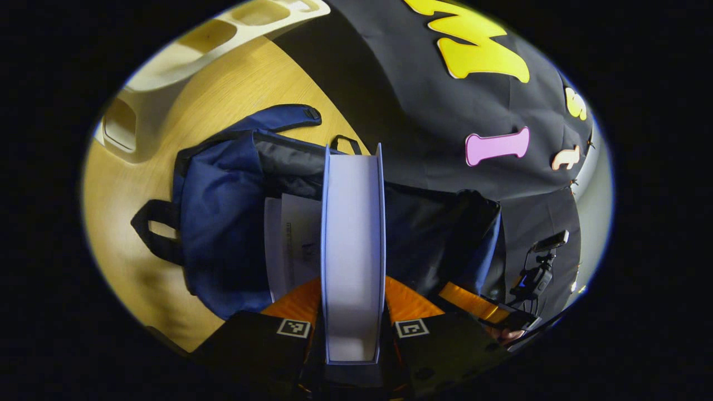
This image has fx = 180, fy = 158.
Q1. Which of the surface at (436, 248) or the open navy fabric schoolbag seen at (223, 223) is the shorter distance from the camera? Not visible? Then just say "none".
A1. Pretty sure it's the open navy fabric schoolbag seen at (223, 223).

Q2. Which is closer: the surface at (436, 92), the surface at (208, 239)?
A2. The surface at (208, 239).

